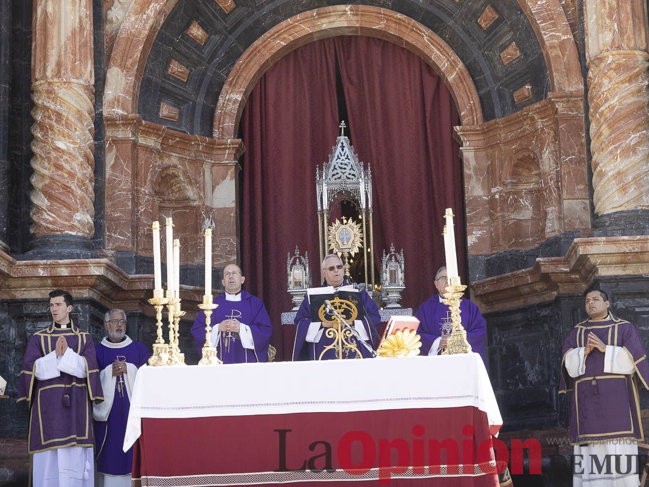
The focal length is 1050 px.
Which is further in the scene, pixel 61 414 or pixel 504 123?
pixel 504 123

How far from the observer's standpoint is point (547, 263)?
1012 cm

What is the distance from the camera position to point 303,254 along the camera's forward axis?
1208 cm

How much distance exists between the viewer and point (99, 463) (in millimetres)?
9120

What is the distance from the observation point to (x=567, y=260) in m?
10.0

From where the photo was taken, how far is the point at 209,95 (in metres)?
12.0

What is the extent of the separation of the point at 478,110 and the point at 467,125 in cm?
22

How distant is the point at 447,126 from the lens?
12186 millimetres

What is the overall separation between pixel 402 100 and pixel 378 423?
6748 millimetres

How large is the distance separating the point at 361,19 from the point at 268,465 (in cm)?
725

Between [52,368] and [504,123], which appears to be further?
[504,123]

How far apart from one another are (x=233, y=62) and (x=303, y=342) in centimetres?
504

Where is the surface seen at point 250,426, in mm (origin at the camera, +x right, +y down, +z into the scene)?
(-438, 1087, 6248)

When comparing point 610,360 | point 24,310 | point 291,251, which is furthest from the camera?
point 291,251

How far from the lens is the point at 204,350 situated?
22.2ft

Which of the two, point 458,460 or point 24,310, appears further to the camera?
point 24,310

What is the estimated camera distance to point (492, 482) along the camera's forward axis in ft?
19.9

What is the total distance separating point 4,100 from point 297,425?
18.2 ft

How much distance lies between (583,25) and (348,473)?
5962 mm

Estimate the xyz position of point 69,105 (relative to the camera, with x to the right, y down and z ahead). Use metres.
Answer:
(-2.53, -1.37, 10.42)

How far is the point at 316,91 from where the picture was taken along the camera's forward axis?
12.5 metres

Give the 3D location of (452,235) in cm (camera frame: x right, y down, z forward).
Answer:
(78, -5, 635)

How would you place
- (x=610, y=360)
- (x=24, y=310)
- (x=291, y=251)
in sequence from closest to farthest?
(x=610, y=360), (x=24, y=310), (x=291, y=251)
